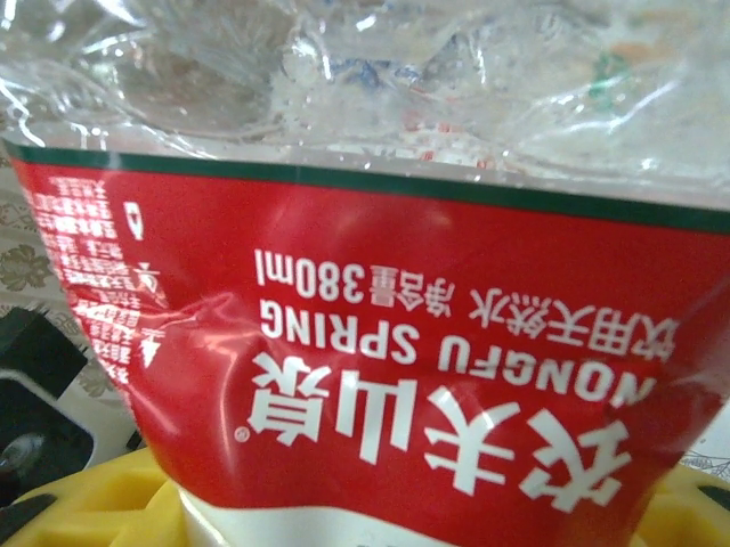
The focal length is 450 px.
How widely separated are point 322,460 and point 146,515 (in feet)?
0.082

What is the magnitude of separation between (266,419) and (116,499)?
3.0 cm

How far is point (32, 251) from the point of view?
2.104ft

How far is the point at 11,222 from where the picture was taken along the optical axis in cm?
62.8

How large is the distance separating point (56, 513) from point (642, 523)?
7.8cm

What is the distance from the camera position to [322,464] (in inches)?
2.25

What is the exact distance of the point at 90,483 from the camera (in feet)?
0.216

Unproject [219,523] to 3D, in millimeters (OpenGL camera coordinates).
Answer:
(-20, -34, -60)

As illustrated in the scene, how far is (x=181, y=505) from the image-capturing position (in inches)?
2.39

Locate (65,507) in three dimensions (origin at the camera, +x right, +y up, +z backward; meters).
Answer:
(-0.041, -0.032, -0.060)

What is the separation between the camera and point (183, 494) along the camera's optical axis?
6.2 cm

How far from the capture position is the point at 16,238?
630 mm

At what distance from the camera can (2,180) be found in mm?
624

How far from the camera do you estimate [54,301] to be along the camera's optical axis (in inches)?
25.76

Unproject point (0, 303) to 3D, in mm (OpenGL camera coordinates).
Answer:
(-512, -42, -613)
